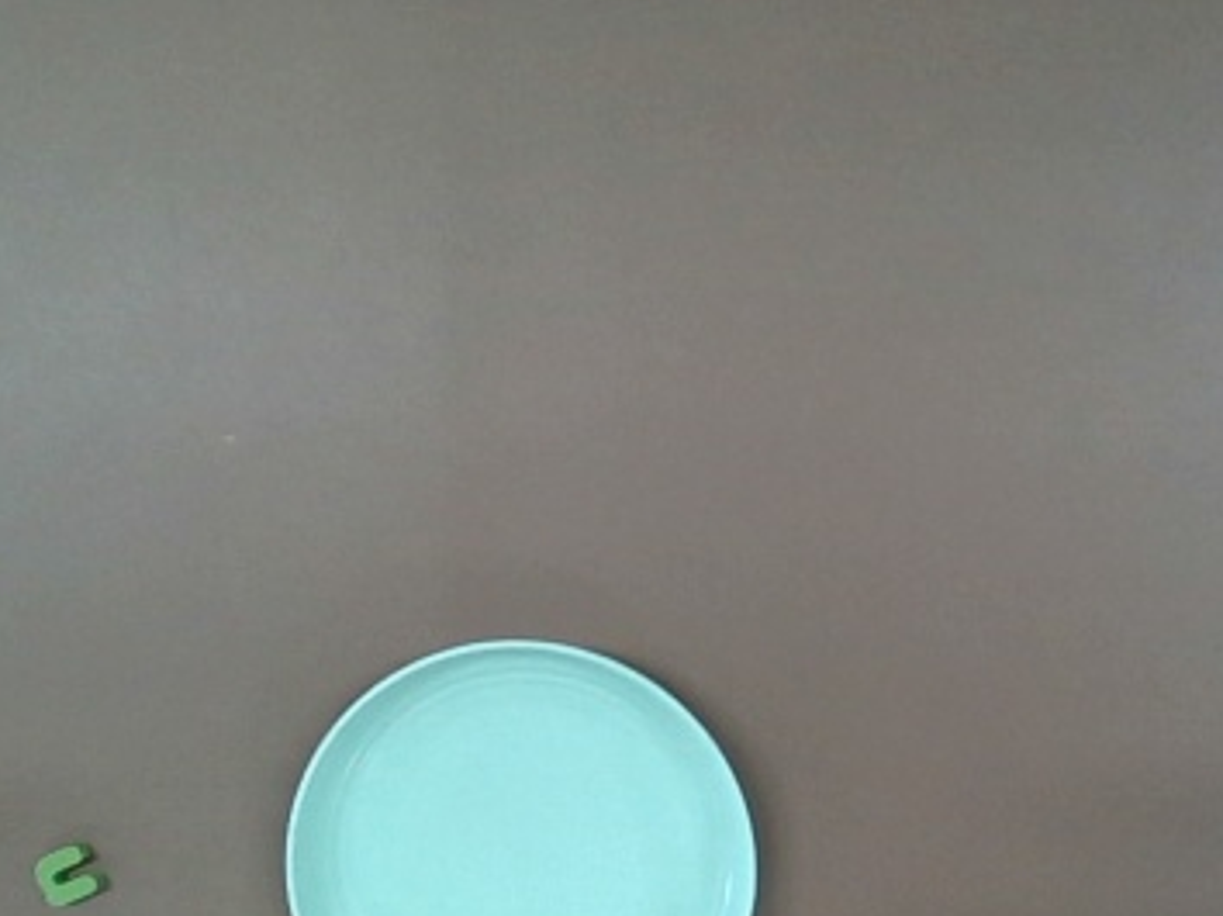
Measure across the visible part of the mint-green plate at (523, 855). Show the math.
Physical span ≈ 19.8 cm
Opposite edges: (288, 869), (754, 869)
Span in the image = 754 - 288 = 466 px
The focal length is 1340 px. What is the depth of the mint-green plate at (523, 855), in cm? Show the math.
Depth = focal length · physical span / span in the image = 1340 · 19.8 / 466 = 56.9 cm
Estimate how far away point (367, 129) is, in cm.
54.7
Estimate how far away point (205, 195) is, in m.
0.551
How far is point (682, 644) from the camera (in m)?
0.575
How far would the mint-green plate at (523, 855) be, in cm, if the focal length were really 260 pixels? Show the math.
Depth = focal length · physical span / span in the image = 260 · 19.8 / 466 = 11.0 cm
